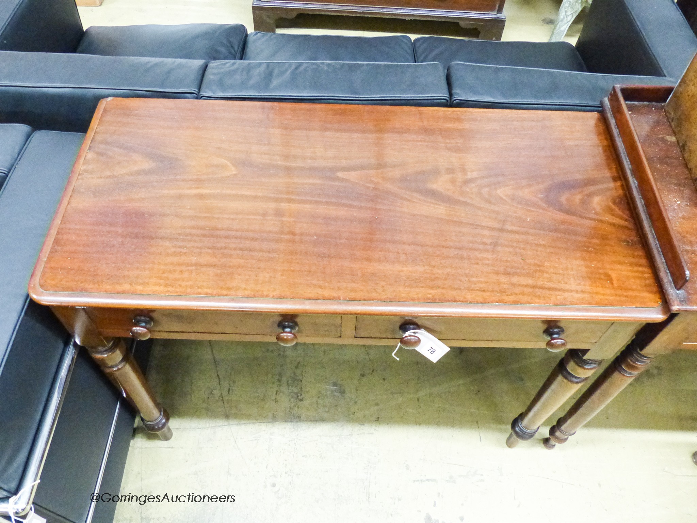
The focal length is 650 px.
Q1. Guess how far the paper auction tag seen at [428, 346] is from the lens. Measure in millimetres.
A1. About 1137 mm.

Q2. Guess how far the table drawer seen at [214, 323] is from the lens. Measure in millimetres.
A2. About 1137 mm.

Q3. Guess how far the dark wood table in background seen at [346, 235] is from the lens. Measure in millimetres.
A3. About 1124 mm.

